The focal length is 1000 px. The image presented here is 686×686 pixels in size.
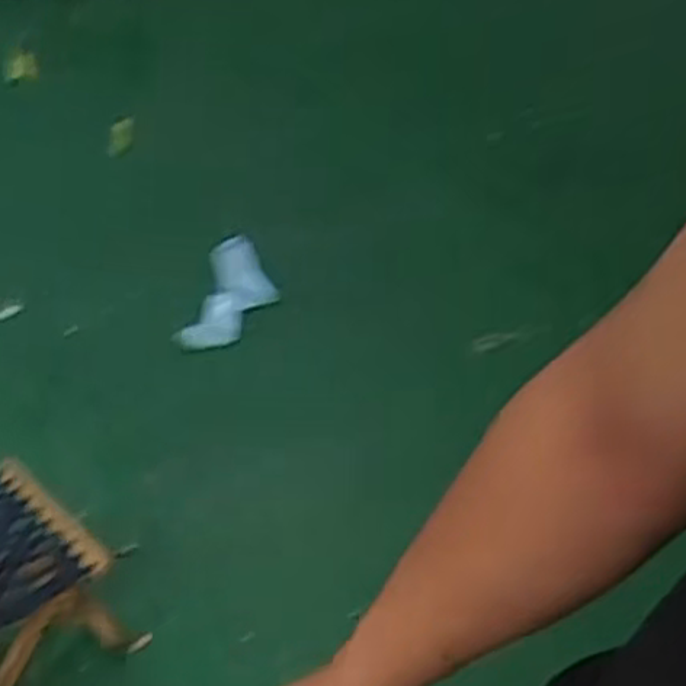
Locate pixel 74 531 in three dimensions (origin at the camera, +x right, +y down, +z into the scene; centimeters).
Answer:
(-40.4, 28.7, 145.5)

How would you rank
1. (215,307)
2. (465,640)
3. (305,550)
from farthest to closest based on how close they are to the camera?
1. (215,307)
2. (305,550)
3. (465,640)

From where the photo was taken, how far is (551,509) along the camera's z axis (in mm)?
473

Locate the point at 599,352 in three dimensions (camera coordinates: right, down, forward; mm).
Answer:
(103, 5, 437)

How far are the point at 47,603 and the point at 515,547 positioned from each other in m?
1.109

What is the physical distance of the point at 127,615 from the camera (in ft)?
5.157

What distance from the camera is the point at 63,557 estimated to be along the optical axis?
1438 mm

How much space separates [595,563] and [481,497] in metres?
0.058

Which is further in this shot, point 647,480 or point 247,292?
point 247,292

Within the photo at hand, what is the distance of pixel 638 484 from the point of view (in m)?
0.455

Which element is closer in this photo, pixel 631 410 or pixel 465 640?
pixel 631 410

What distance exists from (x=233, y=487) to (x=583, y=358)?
1.452 meters

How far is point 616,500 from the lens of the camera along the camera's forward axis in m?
0.463

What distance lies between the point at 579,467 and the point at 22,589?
115.5cm

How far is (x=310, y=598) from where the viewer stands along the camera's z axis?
1.726 metres

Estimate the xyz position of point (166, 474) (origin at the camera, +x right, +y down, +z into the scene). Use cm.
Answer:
(-32.8, 24.7, 181.9)

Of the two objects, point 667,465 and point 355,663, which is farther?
point 355,663

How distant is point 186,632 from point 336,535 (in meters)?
0.370

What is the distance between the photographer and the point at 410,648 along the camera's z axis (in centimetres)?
54.3

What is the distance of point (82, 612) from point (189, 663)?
0.653ft

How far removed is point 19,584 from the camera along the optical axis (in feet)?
4.633

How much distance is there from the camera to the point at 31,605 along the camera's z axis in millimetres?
1410

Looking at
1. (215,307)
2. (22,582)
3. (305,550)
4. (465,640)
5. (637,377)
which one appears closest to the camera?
(637,377)
